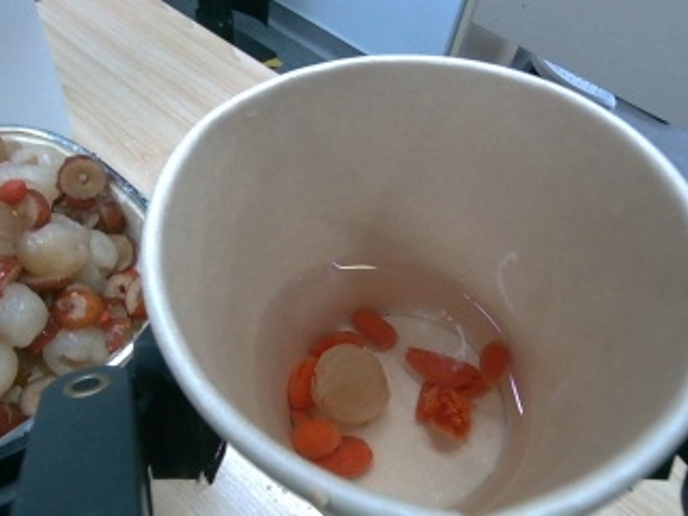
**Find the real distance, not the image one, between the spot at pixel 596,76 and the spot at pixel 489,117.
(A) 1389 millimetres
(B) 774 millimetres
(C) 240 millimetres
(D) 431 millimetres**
(A)

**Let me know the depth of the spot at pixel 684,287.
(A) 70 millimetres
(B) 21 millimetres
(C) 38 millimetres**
(A)

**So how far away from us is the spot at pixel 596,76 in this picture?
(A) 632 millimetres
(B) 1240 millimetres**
(B)

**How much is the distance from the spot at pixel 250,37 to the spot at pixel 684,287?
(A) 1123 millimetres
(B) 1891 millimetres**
(B)

